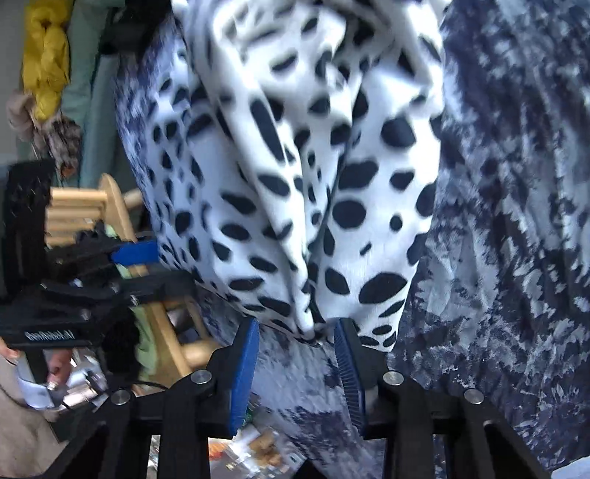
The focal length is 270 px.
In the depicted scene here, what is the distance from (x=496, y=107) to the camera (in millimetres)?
94

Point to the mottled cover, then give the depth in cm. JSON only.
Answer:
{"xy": [516, 184], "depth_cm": 9.9}

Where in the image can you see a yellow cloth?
[46, 59]

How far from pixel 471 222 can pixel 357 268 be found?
0.067 metres

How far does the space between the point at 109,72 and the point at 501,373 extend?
3.159ft

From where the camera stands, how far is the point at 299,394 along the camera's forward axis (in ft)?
0.733

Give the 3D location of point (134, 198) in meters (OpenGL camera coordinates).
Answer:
(-0.280, 0.096, -0.403)

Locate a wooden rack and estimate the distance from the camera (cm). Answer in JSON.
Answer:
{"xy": [85, 210], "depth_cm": 37.2}

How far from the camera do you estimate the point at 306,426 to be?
232mm

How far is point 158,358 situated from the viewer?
328 mm

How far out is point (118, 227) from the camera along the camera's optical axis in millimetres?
347

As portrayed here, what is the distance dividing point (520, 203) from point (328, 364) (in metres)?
0.169

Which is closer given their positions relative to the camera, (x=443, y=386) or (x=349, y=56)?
(x=349, y=56)

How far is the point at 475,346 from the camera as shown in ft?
0.428

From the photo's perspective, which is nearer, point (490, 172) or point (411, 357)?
point (490, 172)

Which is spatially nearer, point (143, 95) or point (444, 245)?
point (444, 245)

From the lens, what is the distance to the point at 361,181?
0.332ft

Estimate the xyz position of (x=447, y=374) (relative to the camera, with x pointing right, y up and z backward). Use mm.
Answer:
(95, -76, -144)

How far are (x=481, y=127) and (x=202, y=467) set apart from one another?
163 mm

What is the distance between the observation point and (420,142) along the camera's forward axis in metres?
0.088
